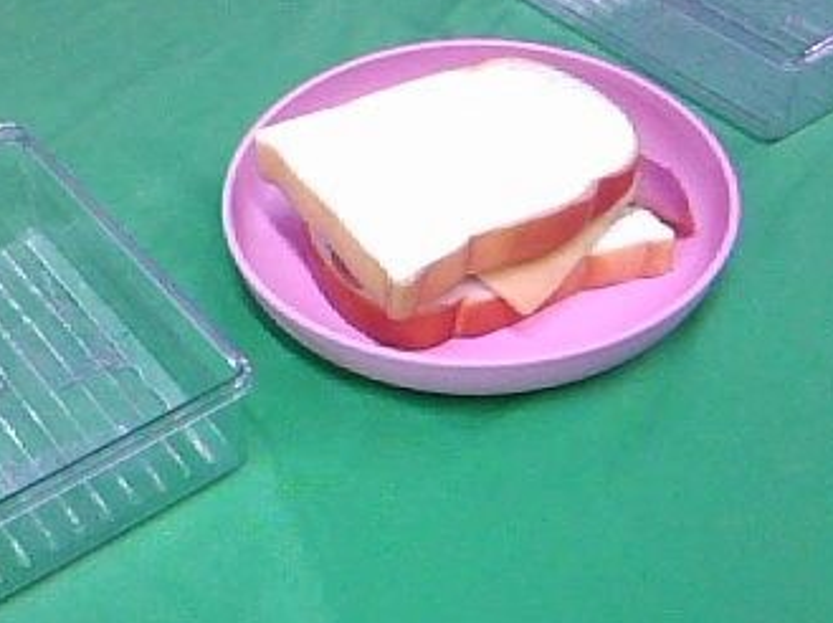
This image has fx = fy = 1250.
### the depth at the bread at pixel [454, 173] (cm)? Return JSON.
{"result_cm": 49.0}

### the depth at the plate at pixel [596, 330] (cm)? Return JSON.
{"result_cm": 49.8}

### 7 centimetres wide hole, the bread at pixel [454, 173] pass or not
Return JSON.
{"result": false}

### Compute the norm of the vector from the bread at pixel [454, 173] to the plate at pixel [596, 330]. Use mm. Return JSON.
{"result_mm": 84}

